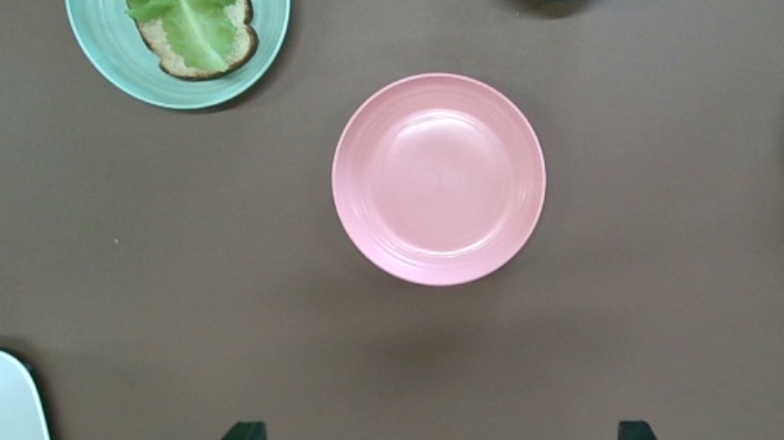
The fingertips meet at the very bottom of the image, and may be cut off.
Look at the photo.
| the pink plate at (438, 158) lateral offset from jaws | 3.3 cm left |
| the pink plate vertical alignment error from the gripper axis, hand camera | 7.6 cm up |
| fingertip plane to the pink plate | 41.6 cm |
